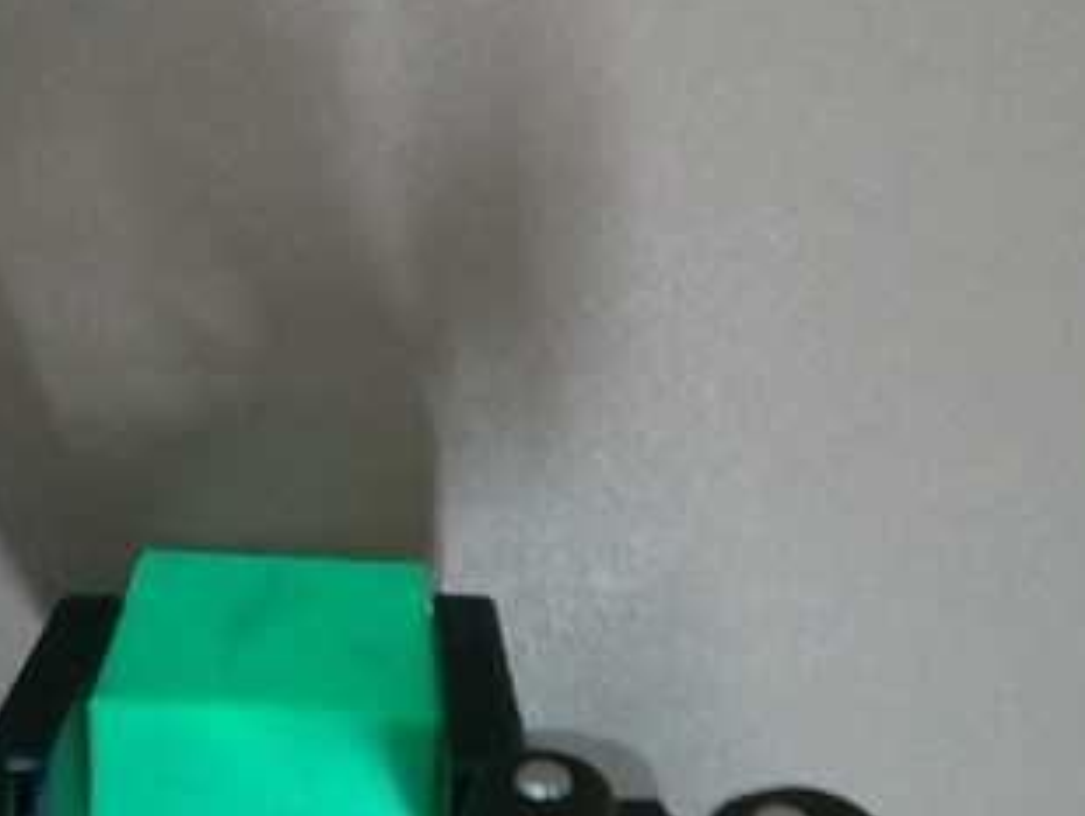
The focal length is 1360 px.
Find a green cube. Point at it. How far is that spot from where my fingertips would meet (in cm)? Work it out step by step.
Where the fingertips would meet: at (275, 734), depth ≈ 16.4 cm
Green cube: at (267, 814), depth ≈ 12.7 cm
Forward = object depth - fingertip depth = 12.7 - 16.4 = -3.7 cm
Right of the fingertips ≈ 0.2 cm
Down from the fingertips ≈ -0.7 cm
Distance = √(forward² + right² + down²) = √((-3.7)² + 0.2² + (-0.7)²) = 3.8 cm
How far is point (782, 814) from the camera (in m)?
0.110
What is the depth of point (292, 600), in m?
0.146
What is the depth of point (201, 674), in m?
0.131
